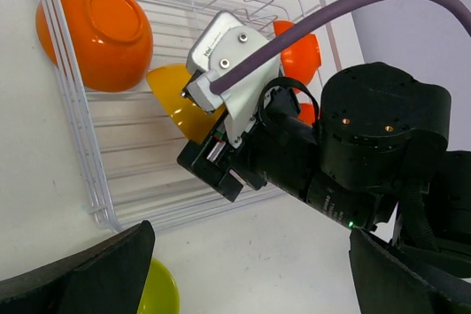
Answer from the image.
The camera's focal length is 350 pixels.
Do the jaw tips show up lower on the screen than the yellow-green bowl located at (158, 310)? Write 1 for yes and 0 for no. 0.
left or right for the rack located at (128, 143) Left, judging by the image.
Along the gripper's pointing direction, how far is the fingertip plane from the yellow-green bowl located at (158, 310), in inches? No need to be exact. The yellow-green bowl located at (158, 310): 2 inches.
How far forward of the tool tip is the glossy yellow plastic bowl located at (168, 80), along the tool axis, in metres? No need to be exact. Estimated 0.20 metres.
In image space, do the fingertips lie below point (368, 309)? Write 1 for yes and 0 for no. 0.
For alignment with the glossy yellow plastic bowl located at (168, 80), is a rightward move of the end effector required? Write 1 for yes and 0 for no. 0
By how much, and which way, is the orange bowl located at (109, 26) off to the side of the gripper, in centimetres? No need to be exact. Around 15 centimetres left.
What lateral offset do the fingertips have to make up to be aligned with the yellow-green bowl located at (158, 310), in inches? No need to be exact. For the yellow-green bowl located at (158, 310): 4 inches left.
